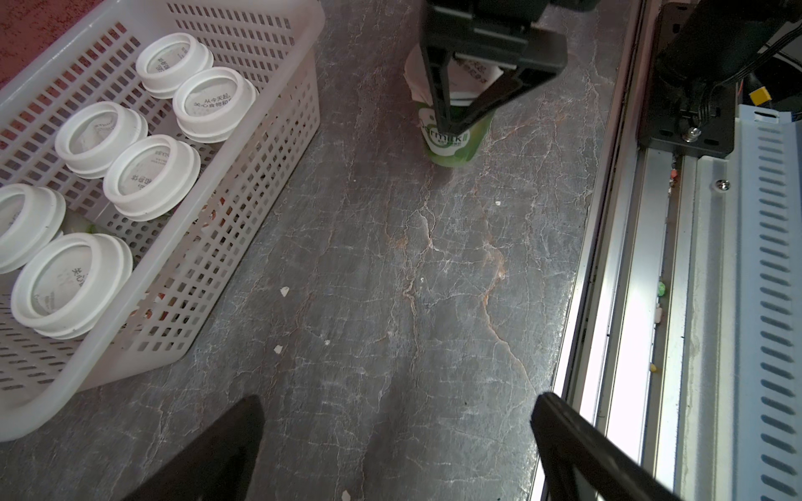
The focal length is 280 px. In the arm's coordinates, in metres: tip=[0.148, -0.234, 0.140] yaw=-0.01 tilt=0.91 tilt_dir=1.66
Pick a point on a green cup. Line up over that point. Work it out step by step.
Green cup: pixel (449, 150)
Where the gripper would land: (421, 395)
Gap right in the image ≈ 0.033 m
Gap up in the image ≈ 0.165 m
Image right, in the arm's axes = (cos(yaw), sin(yaw)) = (cos(-0.01), sin(-0.01)) = (1.000, -0.010)
Image up, in the arm's axes = (-sin(yaw), cos(yaw)) = (0.010, 1.000)
Move = gap right · image right + gap up · image up = 0.033 · (1.000, -0.010) + 0.165 · (0.010, 1.000) = (0.035, 0.165) m
Goal = tip + move = (0.148, -0.234) + (0.035, 0.165) = (0.183, -0.069) m
Distance to move = √(0.035² + 0.165²) = 0.169 m
Lined up before moving (within 0.02 m)? 0.169 ≥ 0.02, so no
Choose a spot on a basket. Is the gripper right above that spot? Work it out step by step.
Basket: pixel (260, 37)
Where the gripper would land: (421, 395)
Gap right in the image ≈ -0.151 m
Gap up in the image ≈ 0.320 m
Image right, in the arm's axes = (cos(yaw), sin(yaw)) = (cos(-0.01), sin(-0.01)) = (1.000, -0.010)
Image up, in the arm's axes = (-sin(yaw), cos(yaw)) = (0.010, 1.000)
Move = gap right · image right + gap up · image up = -0.151 · (1.000, -0.010) + 0.320 · (0.010, 1.000) = (-0.148, 0.322) m
Goal = tip + move = (0.148, -0.234) + (-0.148, 0.322) = (0.000, 0.088) m
Distance to move = √((-0.148)² + 0.322²) = 0.354 m
Lined up (within 0.02 m)? 0.354 ≥ 0.02, so no
